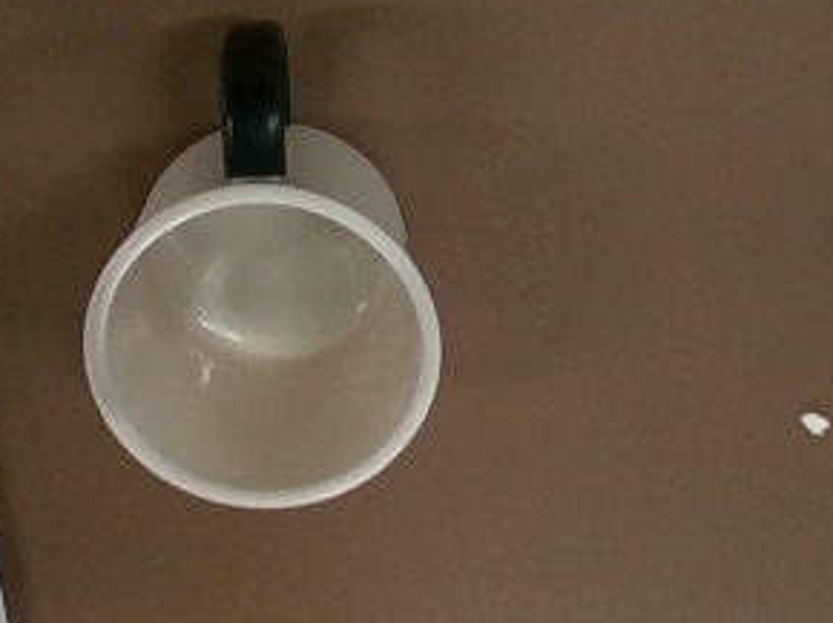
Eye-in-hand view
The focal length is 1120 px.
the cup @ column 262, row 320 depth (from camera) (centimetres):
38.8
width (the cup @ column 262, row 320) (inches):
3.5
